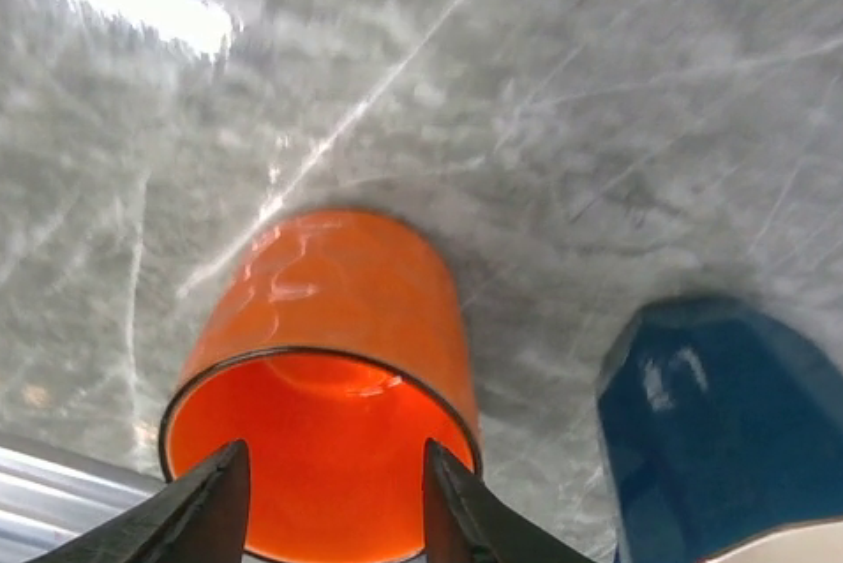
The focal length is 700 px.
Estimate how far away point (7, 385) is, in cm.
29.2
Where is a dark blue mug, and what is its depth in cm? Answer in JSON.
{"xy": [741, 431], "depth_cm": 18.2}
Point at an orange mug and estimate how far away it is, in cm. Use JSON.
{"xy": [318, 387], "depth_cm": 26.5}
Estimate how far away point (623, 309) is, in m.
0.25
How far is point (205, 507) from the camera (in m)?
0.11
